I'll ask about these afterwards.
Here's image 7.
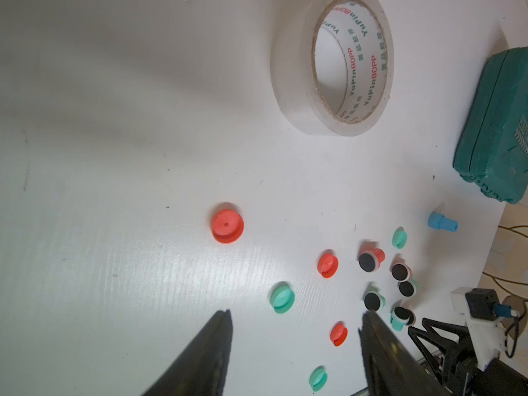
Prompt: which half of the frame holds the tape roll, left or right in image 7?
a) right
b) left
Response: a)

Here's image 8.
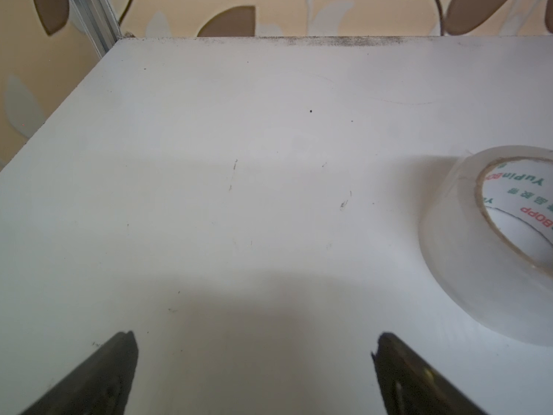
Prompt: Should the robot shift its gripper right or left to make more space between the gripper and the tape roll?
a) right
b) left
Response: b)

